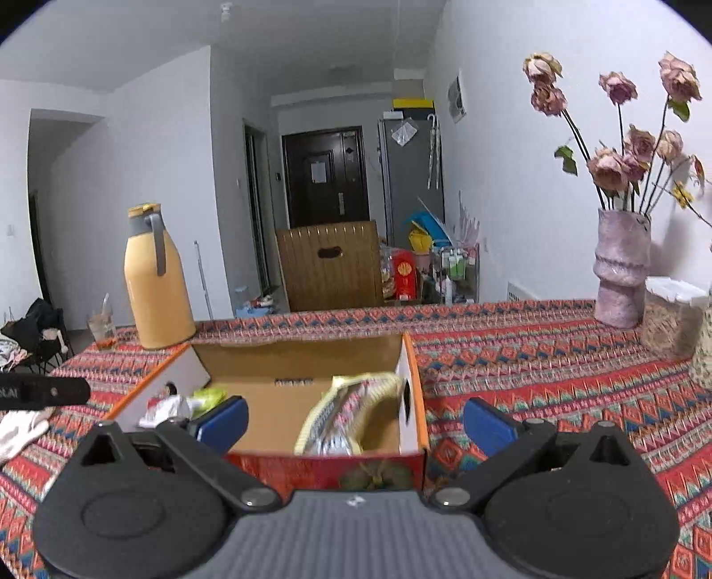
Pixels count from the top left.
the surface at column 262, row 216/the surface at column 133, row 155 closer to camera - The surface at column 133, row 155.
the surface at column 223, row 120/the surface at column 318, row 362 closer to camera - The surface at column 318, row 362.
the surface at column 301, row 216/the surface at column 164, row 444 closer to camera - The surface at column 164, row 444.
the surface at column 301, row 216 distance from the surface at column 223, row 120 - 2.3 meters.
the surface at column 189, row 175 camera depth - 2.5 meters.
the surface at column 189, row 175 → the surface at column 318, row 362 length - 2.8 meters.
